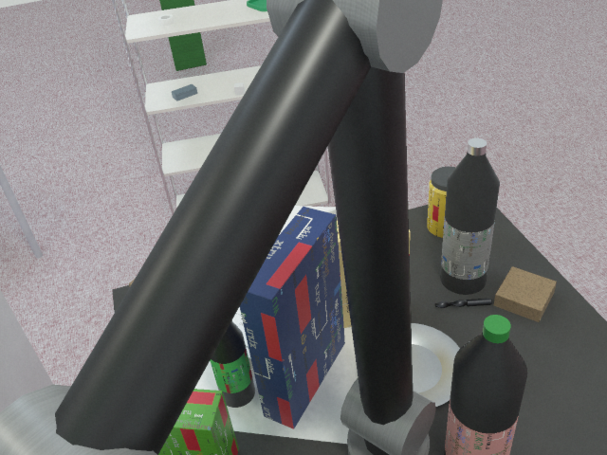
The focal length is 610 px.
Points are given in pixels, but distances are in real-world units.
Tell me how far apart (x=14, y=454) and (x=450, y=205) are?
2.772 feet

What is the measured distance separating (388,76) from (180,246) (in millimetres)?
216

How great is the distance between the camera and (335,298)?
1004 mm

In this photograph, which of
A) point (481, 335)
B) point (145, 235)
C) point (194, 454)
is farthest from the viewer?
point (145, 235)

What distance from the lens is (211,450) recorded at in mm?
853

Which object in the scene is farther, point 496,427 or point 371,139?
point 496,427

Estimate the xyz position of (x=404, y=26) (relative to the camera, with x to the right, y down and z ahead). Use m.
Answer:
(0.073, -0.146, 0.445)

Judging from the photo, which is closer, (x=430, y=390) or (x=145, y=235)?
(x=430, y=390)

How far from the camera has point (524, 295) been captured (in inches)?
44.06

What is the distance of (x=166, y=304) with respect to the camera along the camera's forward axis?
38.4 cm

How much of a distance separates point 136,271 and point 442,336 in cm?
144.9

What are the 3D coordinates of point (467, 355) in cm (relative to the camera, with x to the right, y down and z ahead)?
(19.9, 15.6, 74.6)

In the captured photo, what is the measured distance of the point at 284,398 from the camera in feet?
3.067

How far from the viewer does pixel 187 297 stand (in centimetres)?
38.5

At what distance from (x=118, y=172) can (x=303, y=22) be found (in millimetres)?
2503

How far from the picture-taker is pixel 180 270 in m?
0.388

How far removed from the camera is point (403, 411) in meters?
0.817

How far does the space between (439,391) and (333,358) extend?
18.7 centimetres

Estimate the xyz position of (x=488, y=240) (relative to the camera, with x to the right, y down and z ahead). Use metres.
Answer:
(0.333, 0.023, 1.104)

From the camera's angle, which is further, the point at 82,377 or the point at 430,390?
the point at 430,390

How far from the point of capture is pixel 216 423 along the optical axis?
2.772 feet

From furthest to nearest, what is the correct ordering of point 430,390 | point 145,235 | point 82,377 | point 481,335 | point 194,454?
1. point 145,235
2. point 430,390
3. point 194,454
4. point 481,335
5. point 82,377

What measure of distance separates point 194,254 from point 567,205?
221.5 cm
